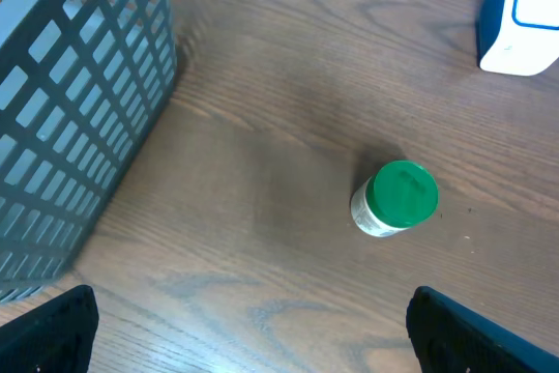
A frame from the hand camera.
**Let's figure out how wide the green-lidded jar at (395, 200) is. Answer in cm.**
I'd put it at 6.2 cm.

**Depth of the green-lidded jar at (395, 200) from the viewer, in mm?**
Close to 331 mm.

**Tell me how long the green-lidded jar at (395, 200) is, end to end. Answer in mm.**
close to 98 mm

